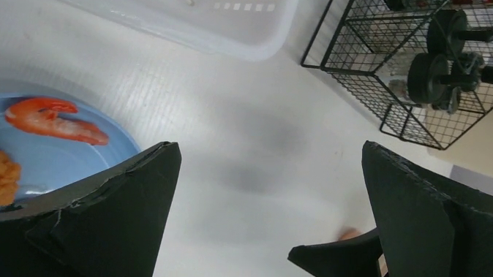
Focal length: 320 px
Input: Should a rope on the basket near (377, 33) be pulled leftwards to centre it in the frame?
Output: yes
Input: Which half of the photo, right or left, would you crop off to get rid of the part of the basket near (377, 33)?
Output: right
